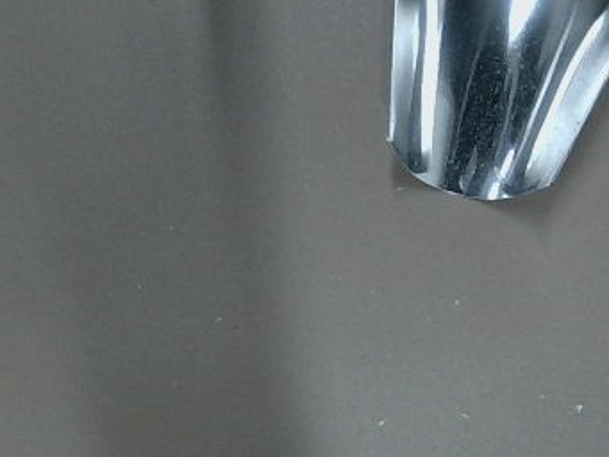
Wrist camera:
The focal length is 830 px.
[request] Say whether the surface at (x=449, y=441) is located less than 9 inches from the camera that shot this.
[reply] No
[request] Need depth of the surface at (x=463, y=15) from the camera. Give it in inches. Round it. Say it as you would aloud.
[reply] Thirteen inches
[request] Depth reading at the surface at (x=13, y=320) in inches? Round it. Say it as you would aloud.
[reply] Fourteen inches
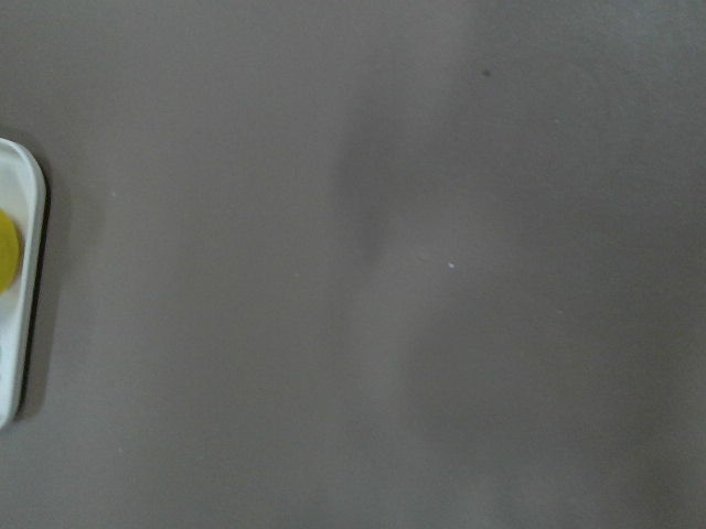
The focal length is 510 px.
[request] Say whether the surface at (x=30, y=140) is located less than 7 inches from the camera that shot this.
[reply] No
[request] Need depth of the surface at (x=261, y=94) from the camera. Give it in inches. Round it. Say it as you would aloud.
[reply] Eleven inches
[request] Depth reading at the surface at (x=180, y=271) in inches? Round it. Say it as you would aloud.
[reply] Thirteen inches
